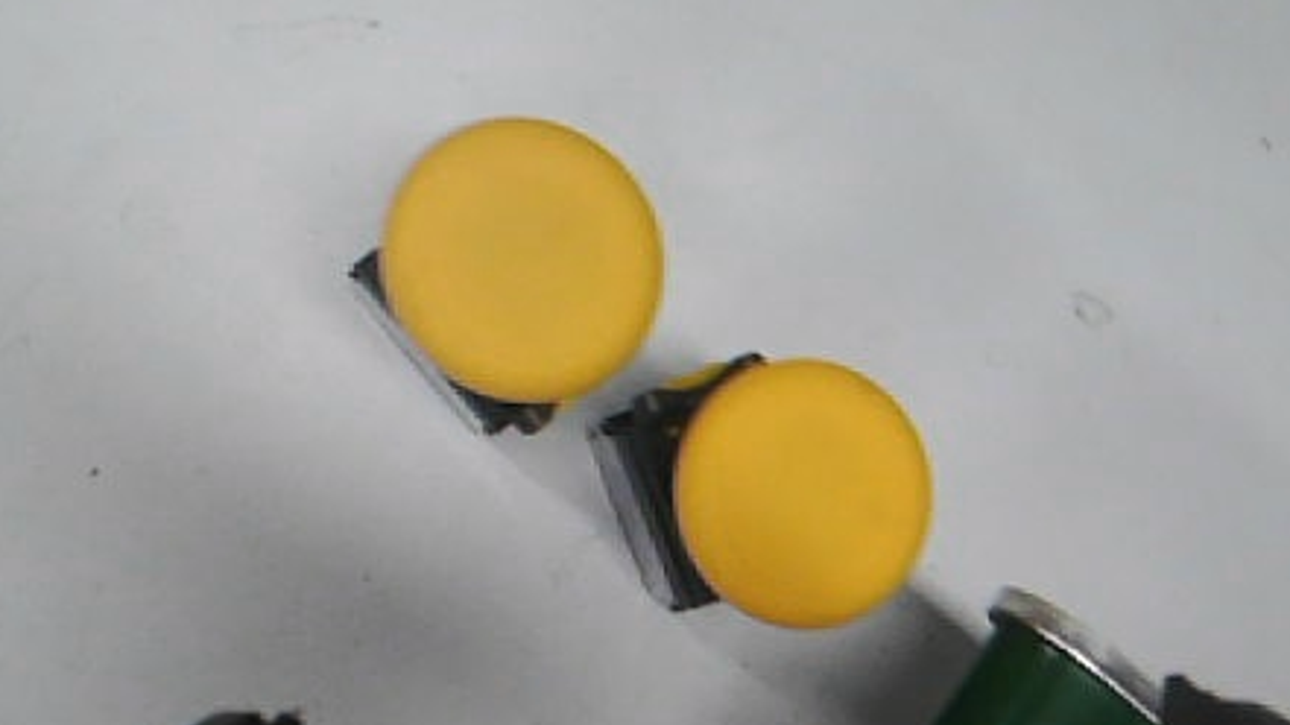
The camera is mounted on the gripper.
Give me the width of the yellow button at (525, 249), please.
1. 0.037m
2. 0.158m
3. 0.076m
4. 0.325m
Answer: 1
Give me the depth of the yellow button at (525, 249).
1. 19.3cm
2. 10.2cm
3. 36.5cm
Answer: 1
